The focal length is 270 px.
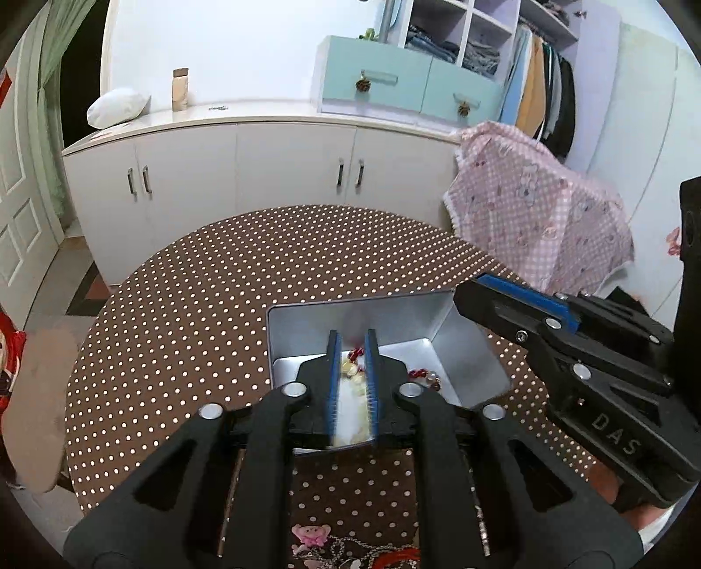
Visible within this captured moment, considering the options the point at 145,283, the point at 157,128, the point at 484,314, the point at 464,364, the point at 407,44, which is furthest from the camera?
the point at 407,44

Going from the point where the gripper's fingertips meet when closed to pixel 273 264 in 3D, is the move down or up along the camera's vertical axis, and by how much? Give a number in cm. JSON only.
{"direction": "up", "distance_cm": 4.2}

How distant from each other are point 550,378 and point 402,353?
0.548ft

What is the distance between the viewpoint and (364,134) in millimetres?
792

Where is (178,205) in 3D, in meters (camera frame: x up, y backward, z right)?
(0.231, -0.787, -0.604)

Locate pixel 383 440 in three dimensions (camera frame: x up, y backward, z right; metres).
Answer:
(-0.047, -0.064, 0.009)

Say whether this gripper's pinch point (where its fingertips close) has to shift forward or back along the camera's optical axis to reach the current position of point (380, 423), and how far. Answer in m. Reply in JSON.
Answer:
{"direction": "back", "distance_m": 0.063}

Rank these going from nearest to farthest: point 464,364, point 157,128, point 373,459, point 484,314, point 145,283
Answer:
1. point 484,314
2. point 373,459
3. point 464,364
4. point 145,283
5. point 157,128

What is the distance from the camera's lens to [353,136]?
792mm

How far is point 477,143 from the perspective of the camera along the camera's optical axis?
840 millimetres

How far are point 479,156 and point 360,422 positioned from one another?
0.98 m

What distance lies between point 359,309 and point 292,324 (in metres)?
0.05

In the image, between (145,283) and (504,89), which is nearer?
(145,283)

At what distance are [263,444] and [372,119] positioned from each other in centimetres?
95.5

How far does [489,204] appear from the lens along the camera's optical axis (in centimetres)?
86.2

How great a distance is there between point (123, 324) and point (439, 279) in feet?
1.15

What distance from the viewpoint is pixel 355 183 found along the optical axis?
0.90 m

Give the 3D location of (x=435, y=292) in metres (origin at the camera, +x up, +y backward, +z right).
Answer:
(-0.016, -0.195, 0.062)

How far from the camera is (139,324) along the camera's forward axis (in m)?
0.19

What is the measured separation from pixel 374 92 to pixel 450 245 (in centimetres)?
70.9

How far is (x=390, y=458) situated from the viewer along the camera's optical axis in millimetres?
154

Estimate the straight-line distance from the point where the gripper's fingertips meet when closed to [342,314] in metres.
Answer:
0.05

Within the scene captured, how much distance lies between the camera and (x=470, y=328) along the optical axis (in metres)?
0.18

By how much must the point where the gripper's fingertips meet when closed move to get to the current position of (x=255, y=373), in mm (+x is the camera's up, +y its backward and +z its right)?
(-45, -59, -74)

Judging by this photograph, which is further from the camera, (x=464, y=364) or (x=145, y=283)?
(x=145, y=283)

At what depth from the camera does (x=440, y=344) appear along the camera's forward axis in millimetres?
219

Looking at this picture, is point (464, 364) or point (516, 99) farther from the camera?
point (516, 99)
